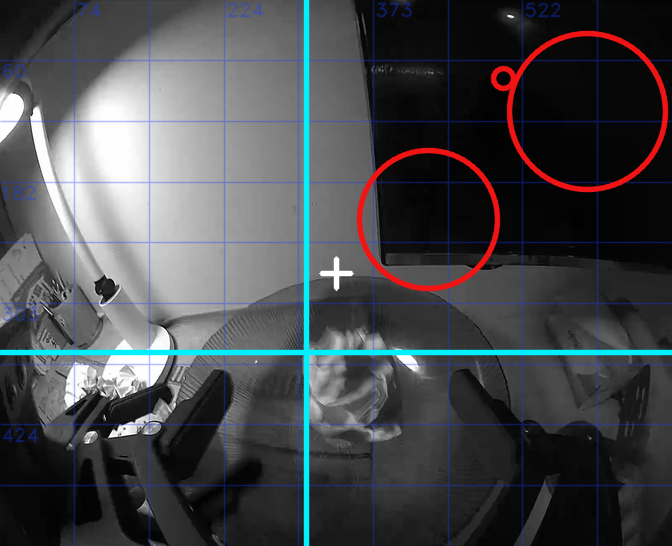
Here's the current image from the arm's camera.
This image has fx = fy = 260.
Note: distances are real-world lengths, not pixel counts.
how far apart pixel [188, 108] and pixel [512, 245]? 30.0cm
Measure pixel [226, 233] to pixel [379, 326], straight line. 20.2cm
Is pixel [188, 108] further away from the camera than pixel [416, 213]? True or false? true
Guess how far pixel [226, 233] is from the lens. 27.1cm
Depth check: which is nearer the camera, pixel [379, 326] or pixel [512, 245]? pixel [512, 245]
